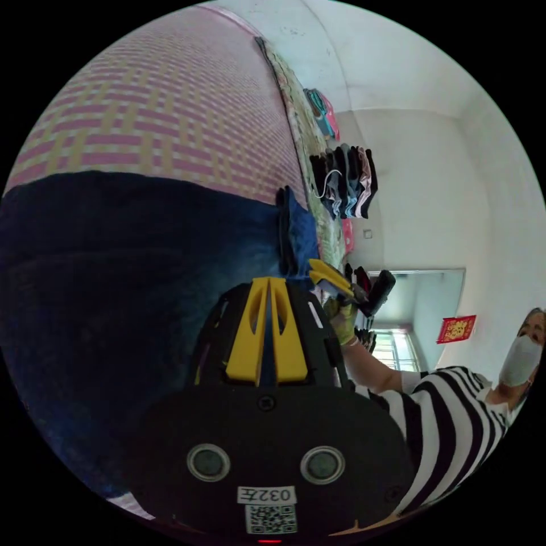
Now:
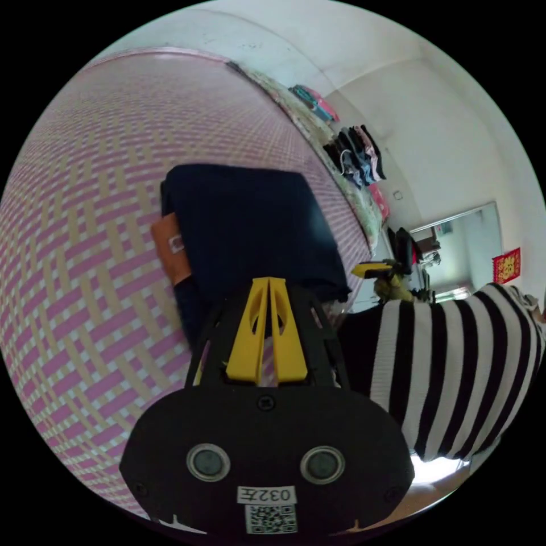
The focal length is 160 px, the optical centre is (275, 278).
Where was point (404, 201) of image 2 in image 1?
[372, 241]
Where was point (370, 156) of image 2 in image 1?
[363, 188]
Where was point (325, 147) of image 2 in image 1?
[313, 157]
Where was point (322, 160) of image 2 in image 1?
[302, 171]
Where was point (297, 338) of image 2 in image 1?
on the gripper
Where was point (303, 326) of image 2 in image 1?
on the gripper
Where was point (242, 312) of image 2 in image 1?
on the gripper
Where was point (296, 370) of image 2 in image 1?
on the gripper
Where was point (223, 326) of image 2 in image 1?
on the gripper
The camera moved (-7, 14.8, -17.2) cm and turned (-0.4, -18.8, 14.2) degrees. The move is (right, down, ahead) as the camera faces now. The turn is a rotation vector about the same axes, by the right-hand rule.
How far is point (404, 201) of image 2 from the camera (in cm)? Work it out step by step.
In image 1: (372, 241)
Lens distortion: too large to triangulate
Depth by eye ≈ 133.1 cm
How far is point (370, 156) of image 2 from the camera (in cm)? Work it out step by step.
In image 1: (363, 188)
Lens distortion: too large to triangulate
Depth by eye ≈ 55.9 cm
